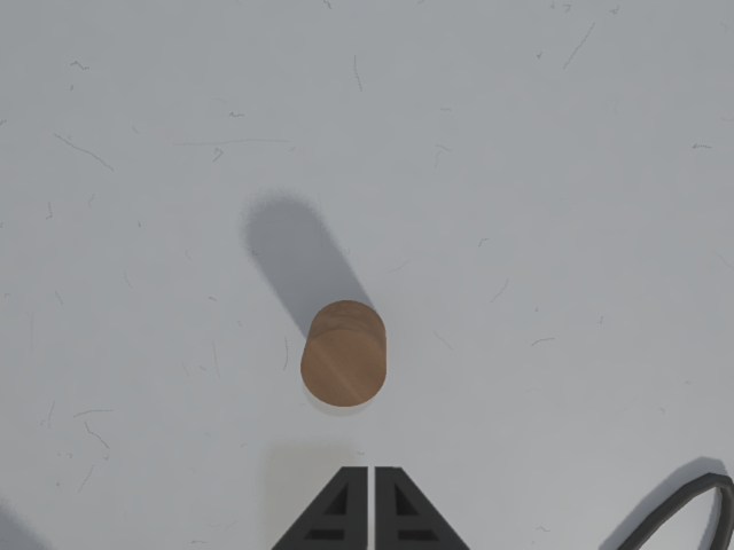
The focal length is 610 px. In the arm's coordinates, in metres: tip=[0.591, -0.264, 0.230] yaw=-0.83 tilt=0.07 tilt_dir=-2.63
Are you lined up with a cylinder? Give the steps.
Cylinder: pixel (345, 354)
Spot straight below the gripper: (377, 257)
Error right in the picture ≈ -0.011 m
Error up in the picture ≈ -0.027 m
Picture right, in the arm's axes = (cos(yaw), sin(yaw)) = (cos(-0.83), sin(-0.83)) = (0.675, -0.738)
Picture up, in the arm's axes = (-sin(yaw), cos(yaw)) = (0.738, 0.675)
Move = error right * picture right + error up * picture up = -0.011 * (0.675, -0.738) + (-0.027) * (0.738, 0.675) = (-0.027, -0.010) m
Target = tip + move = (0.591, -0.264) + (-0.027, -0.010) = (0.564, -0.274) m
Distance to move = sqrt((-0.027)^2 + (-0.010)^2) = 0.029 m
Lined up (within 0.02 m)? 0.029 >= 0.02, so no
